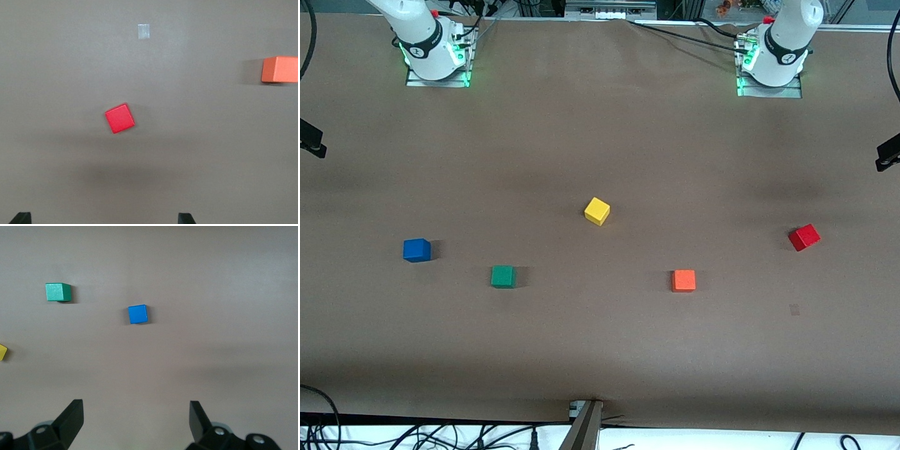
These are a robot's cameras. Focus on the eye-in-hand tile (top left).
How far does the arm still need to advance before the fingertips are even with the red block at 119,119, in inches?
Approximately 14in.
